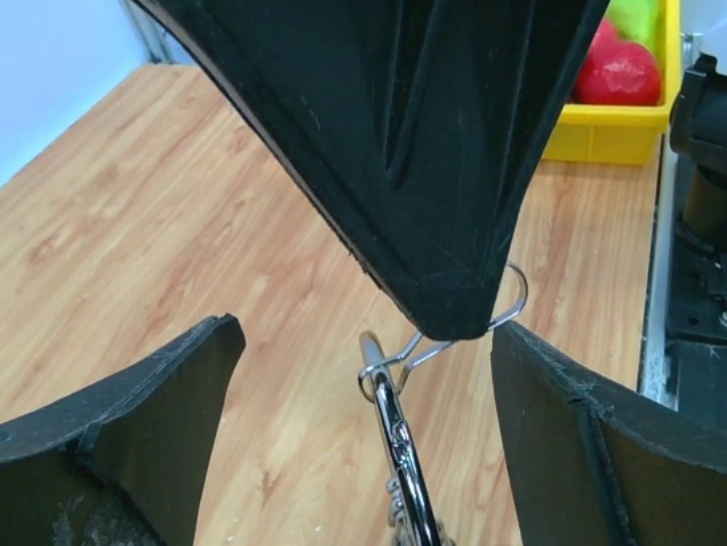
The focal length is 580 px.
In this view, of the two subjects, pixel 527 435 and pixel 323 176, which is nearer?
pixel 323 176

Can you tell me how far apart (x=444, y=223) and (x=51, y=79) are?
818 mm

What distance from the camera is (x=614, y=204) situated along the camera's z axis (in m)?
0.470

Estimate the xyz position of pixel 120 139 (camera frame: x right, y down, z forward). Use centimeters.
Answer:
(-29.9, -16.5, 70.5)

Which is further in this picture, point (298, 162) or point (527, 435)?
point (527, 435)

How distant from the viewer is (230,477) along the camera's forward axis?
37.2 cm

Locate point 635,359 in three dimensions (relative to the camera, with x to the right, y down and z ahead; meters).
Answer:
(0.177, 0.056, 0.374)

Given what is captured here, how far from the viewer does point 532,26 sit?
8.1 cm

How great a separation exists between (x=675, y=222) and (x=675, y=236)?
0.056ft

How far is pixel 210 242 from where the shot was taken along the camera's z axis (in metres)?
0.538

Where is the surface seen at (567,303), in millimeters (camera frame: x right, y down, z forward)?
(146, 22, 413)

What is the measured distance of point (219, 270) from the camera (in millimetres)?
509

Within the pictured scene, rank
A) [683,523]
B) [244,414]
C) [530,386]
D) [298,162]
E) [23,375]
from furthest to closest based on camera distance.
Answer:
1. [23,375]
2. [244,414]
3. [530,386]
4. [298,162]
5. [683,523]

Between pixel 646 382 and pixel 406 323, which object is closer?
pixel 646 382

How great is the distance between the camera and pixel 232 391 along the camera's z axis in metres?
0.418

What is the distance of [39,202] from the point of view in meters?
0.645

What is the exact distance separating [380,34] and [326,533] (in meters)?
0.319

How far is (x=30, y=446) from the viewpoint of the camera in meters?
0.070

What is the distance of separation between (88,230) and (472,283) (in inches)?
22.61

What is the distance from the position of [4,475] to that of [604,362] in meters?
0.377

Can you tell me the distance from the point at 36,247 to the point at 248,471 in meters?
0.370

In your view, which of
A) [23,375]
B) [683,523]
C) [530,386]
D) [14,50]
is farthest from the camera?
[14,50]

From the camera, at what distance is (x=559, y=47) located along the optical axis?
0.081 metres
